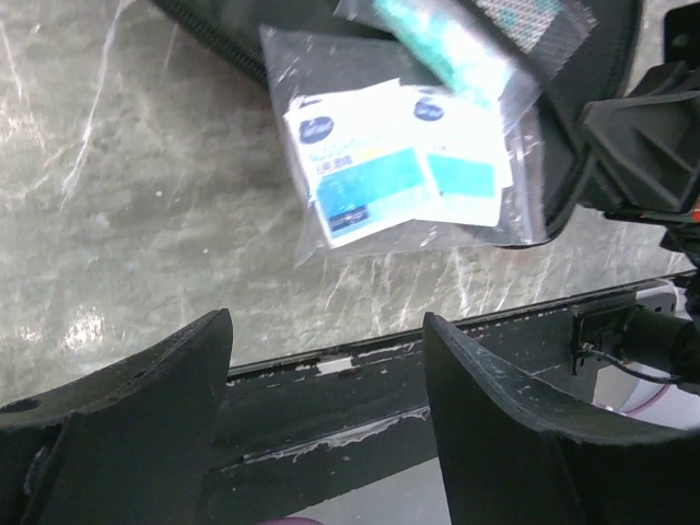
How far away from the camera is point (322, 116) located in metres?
0.174

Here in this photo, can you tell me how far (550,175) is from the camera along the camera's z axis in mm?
228

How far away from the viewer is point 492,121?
0.661ft

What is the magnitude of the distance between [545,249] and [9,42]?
0.441m

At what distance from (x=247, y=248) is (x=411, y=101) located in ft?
0.535

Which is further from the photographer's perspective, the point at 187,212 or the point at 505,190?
the point at 187,212

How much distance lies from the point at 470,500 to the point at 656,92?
284mm

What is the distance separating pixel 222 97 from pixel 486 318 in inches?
12.10

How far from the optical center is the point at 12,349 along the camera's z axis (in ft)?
0.827

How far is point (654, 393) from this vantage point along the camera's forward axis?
0.625 meters

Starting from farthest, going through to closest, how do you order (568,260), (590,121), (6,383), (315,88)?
(568,260)
(6,383)
(590,121)
(315,88)

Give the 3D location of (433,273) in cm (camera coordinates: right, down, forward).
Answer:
(7.0, 1.0, 39.6)

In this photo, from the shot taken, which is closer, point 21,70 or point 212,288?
point 21,70

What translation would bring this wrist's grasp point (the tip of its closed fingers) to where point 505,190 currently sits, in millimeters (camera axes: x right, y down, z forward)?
(75, -50, 57)

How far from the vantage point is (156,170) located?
0.274m

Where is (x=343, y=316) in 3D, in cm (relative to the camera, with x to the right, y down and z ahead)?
(-0.5, 4.1, 35.7)

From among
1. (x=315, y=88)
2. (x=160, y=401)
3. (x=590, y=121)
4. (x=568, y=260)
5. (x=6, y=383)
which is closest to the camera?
(x=160, y=401)

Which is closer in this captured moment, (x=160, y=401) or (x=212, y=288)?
(x=160, y=401)

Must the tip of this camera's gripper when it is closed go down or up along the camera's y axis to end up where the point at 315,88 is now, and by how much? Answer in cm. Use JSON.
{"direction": "up", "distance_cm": 8.3}

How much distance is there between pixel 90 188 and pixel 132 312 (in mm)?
75

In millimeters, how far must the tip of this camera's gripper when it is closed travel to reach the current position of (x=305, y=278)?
188

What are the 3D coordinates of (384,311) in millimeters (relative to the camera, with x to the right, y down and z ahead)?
(27, 39, 376)

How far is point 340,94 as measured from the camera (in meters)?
0.177

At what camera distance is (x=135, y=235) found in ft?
0.899

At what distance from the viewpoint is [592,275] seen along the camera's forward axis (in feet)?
1.681

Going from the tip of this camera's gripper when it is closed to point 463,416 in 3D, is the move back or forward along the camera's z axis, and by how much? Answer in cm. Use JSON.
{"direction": "back", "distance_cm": 5.1}

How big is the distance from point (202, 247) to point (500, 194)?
0.599ft
